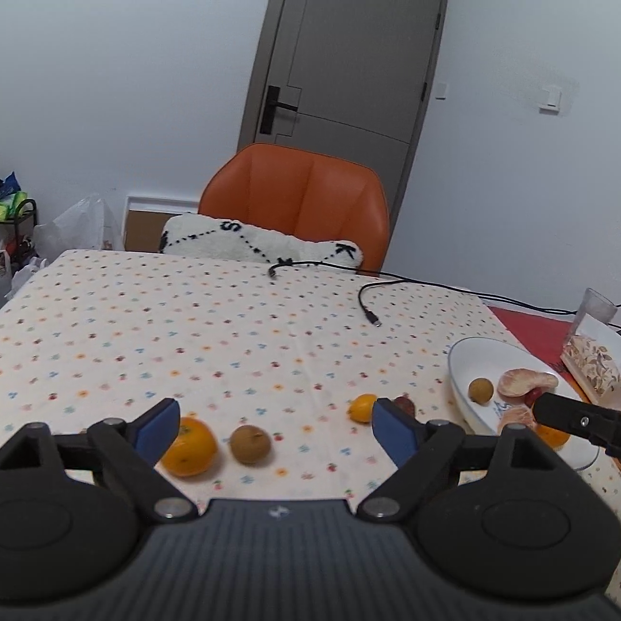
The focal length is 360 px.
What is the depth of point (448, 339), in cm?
44.6
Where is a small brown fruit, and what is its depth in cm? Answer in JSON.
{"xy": [251, 443], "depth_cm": 22.3}
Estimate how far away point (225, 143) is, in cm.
150.4
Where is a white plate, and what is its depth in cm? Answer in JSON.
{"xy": [476, 357], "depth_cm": 36.4}
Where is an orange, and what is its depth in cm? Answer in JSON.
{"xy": [189, 455], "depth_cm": 19.7}
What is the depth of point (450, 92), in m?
1.30
